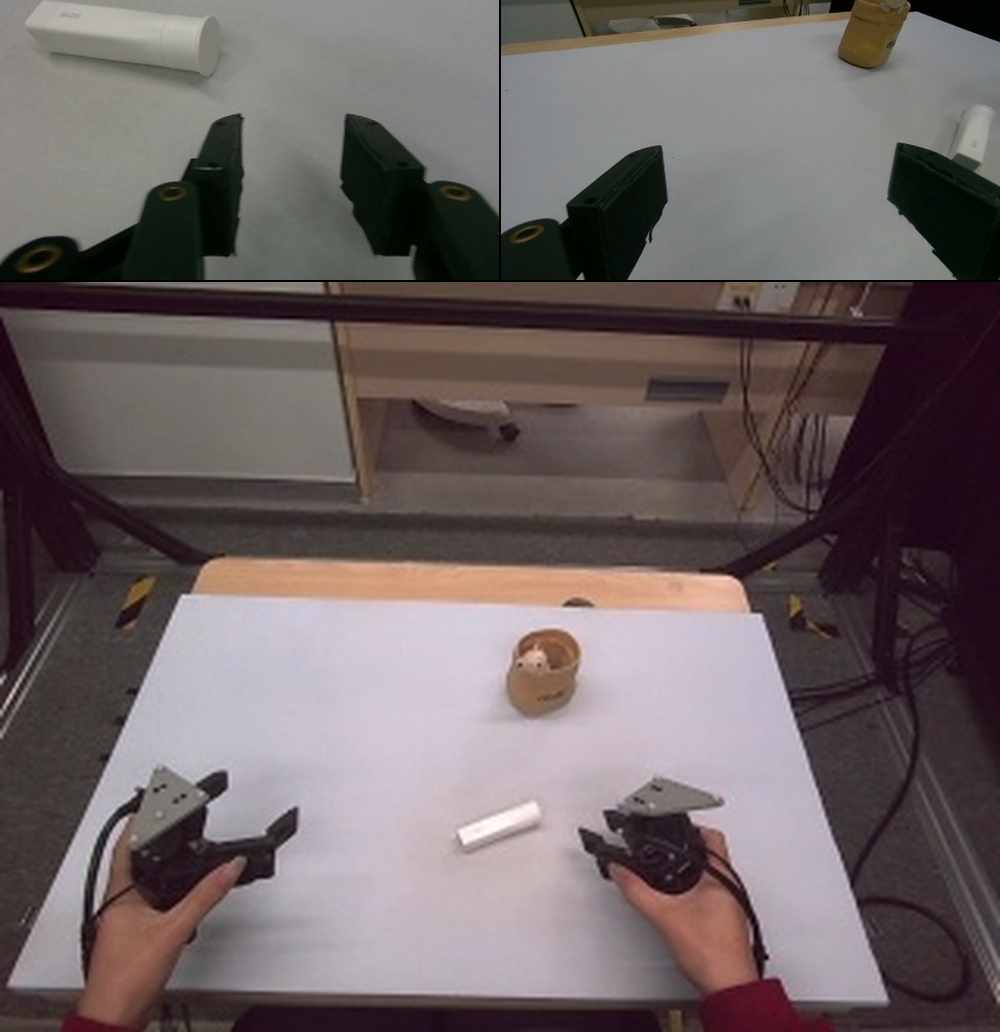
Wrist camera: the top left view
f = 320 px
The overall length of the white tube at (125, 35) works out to 9 cm.
